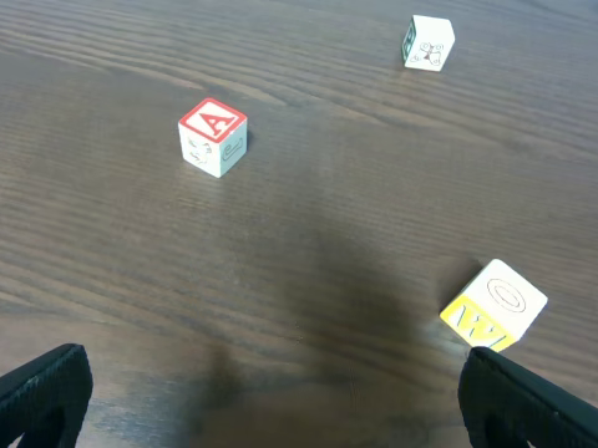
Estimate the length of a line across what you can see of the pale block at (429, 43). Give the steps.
Physical size: about 3.6 cm
Endpoints: (404, 40), (451, 47)
Size in the image = sqrt((451 - 404)^2 + (47 - 40)^2) = 48 px
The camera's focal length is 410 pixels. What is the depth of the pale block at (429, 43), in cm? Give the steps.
Depth = focal length * physical size / size in the image = 410 * 3.6 / 48 = 30.8 cm
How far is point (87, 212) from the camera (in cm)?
22.9
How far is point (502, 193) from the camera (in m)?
0.263
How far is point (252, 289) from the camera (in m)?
0.211
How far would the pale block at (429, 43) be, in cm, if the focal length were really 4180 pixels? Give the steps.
Depth = focal length * physical size / size in the image = 4180 * 3.6 / 48 = 313.5 cm
